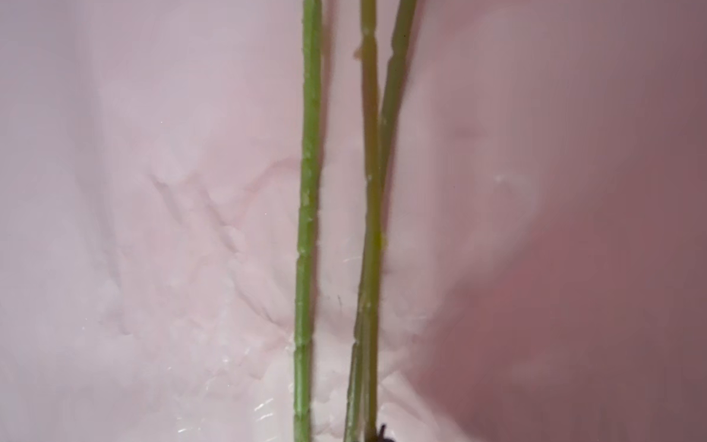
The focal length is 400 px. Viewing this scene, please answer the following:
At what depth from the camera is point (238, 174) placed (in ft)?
0.446

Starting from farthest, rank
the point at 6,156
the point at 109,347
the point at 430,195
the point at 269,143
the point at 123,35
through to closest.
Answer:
1. the point at 6,156
2. the point at 109,347
3. the point at 123,35
4. the point at 269,143
5. the point at 430,195

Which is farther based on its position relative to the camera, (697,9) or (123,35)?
(123,35)

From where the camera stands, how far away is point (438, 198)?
10.5cm

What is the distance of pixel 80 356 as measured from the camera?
191 millimetres

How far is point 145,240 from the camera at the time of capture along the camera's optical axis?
16.1cm

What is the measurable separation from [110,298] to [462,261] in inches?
6.02

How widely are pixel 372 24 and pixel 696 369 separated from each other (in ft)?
0.349

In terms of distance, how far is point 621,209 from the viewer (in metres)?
0.084

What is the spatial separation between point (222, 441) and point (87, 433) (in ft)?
0.303

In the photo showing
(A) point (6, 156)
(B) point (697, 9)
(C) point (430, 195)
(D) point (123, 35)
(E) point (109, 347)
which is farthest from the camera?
(A) point (6, 156)

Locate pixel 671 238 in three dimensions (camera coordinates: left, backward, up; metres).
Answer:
(-0.066, -0.080, -0.003)

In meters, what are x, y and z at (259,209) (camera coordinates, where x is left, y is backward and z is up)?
(0.030, -0.133, 0.003)

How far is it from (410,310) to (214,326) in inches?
3.03

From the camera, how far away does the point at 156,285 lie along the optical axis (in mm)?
161

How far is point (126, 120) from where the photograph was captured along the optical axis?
0.160 m

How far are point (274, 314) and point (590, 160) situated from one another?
0.333ft

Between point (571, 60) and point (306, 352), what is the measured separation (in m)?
0.106

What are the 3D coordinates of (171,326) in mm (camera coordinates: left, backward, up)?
(71, -159, -39)

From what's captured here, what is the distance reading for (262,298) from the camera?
13.7 cm

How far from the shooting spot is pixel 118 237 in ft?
0.554

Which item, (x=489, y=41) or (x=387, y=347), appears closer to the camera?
(x=489, y=41)

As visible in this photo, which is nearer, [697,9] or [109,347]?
[697,9]
